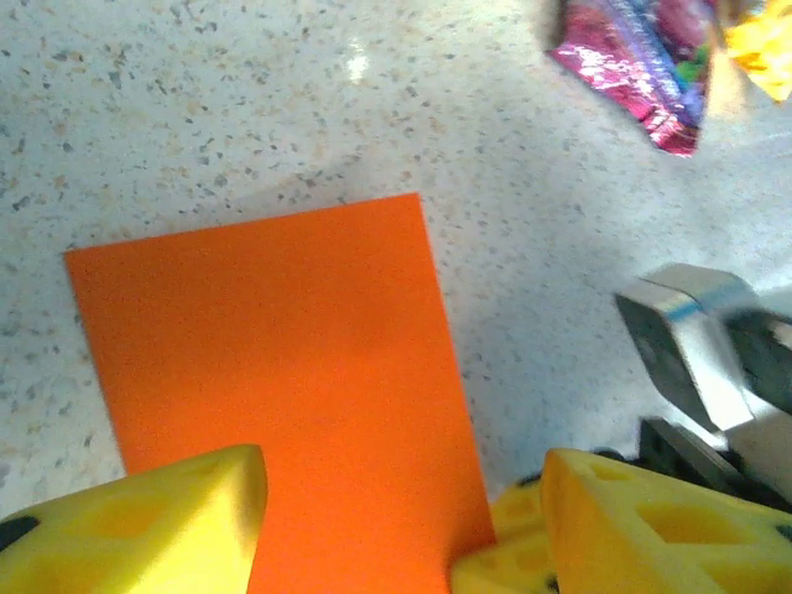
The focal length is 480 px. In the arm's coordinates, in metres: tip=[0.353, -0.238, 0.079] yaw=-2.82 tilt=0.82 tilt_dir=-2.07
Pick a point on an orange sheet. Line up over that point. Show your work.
Orange sheet: pixel (290, 334)
Where the gripper would land: (282, 423)
Error right in the image: about 0.002 m
Error up in the image: about 0.025 m
Image right, in the arm's axes = (cos(yaw), sin(yaw)) = (cos(-2.82), sin(-2.82)) = (-0.949, -0.316)
Image up, in the arm's axes = (-sin(yaw), cos(yaw)) = (0.316, -0.949)
Move = error right * image right + error up * image up = 0.002 * (-0.949, -0.316) + 0.025 * (0.316, -0.949) = (0.006, -0.024) m
Goal = tip + move = (0.353, -0.238) + (0.006, -0.024) = (0.359, -0.262) m
Distance to move = sqrt(0.006^2 + (-0.024)^2) = 0.025 m
Lined up before moving (within 0.02 m)? 0.025 >= 0.02, so no
